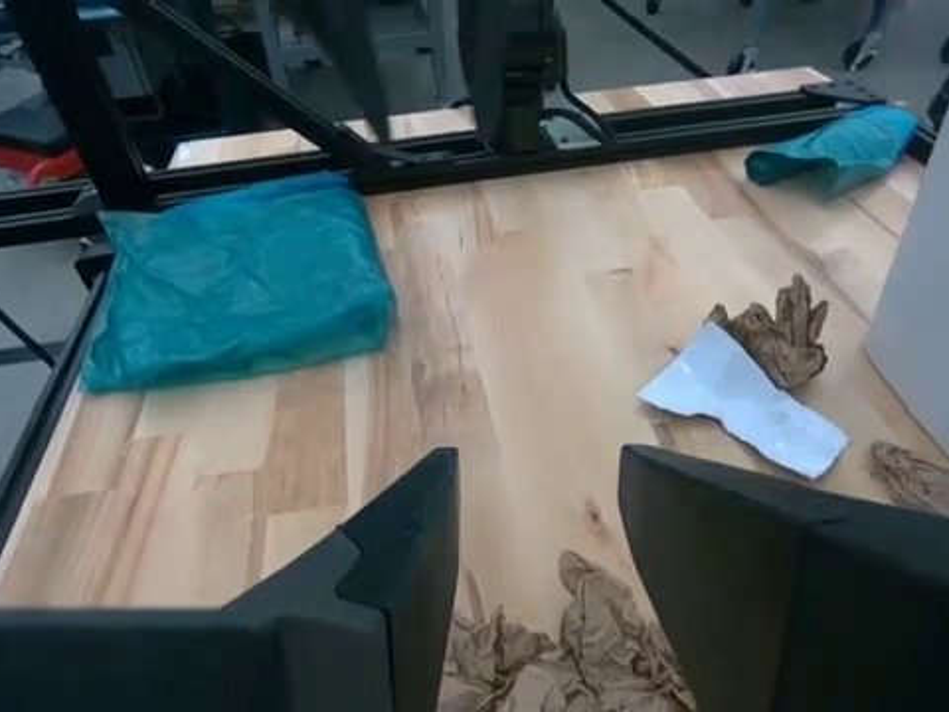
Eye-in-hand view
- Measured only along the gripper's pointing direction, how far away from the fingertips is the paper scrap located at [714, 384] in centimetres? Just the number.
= 25.6
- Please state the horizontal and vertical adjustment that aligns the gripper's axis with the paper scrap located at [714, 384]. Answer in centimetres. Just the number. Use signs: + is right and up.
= (13.0, -9.1)
